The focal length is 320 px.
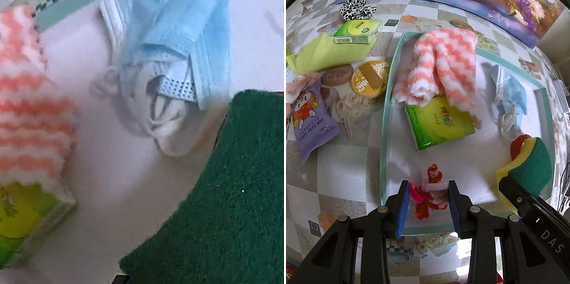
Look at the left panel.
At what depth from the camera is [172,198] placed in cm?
15.6

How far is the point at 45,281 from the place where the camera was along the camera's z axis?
0.576ft

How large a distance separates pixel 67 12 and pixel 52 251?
155mm

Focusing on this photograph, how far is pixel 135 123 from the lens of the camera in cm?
17.7

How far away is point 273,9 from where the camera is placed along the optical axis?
0.165 meters

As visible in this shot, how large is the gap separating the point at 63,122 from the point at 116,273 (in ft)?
0.303

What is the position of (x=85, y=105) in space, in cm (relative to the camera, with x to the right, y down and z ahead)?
(-3.6, -2.3, 19.6)

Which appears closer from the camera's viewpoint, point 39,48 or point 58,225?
point 58,225

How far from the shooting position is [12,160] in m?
0.157

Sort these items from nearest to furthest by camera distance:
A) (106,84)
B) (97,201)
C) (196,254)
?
(196,254) → (97,201) → (106,84)

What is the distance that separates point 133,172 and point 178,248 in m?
0.070

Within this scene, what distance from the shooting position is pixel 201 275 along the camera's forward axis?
0.096 metres

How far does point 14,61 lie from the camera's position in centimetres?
17.7

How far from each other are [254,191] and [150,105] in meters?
0.069

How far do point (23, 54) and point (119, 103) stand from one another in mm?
70

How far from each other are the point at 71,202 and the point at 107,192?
2.1 cm

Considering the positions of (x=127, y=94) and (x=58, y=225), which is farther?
(x=58, y=225)

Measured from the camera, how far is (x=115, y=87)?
0.623ft

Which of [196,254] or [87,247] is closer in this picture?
[196,254]

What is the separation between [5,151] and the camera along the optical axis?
0.161 metres

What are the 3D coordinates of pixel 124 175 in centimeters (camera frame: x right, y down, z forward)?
(-0.9, 1.8, 17.1)

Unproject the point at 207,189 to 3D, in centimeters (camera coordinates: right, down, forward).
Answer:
(2.2, 1.6, 10.5)

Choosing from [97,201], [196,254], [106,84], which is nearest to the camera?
[196,254]
